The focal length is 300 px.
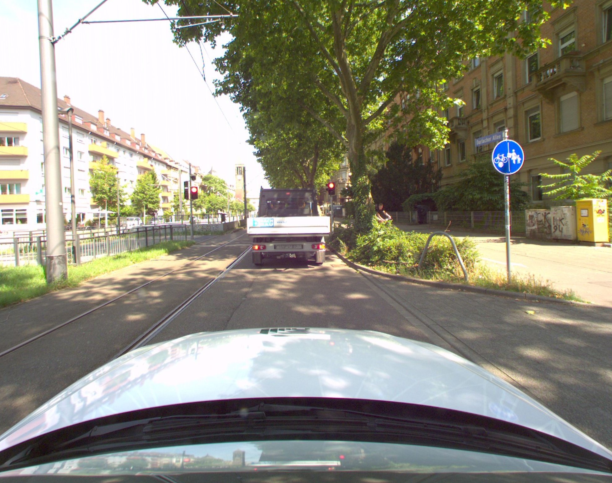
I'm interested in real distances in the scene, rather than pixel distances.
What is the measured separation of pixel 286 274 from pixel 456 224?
47.1ft

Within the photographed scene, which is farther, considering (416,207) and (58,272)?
(416,207)

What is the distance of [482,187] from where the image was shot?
15.1 metres

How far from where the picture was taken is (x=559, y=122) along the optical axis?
17.5 m

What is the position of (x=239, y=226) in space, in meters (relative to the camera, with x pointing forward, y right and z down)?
(30.04, -6.72, -1.52)

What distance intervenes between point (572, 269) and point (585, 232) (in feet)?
12.0

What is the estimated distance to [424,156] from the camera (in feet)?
110

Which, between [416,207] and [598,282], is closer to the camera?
[598,282]

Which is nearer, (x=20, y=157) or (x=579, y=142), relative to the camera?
(x=579, y=142)

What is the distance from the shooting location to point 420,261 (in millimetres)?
6861

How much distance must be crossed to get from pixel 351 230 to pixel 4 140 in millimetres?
45312

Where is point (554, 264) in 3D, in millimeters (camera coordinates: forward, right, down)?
(7705, 5734, 483)

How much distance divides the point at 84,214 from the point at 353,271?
51832 millimetres

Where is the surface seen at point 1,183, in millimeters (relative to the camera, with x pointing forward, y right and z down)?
(33506, -37026, -6828)

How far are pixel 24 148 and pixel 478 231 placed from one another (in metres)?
47.3

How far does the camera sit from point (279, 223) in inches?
304

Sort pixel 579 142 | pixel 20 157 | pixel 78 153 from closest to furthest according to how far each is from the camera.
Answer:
pixel 579 142
pixel 20 157
pixel 78 153

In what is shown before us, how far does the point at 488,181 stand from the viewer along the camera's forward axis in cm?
1480

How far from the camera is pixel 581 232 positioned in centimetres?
980

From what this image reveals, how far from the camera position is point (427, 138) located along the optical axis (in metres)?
13.4

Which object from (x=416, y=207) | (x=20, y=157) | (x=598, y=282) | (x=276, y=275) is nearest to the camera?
(x=598, y=282)

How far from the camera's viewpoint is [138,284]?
648 cm

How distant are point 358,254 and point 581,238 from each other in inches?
267
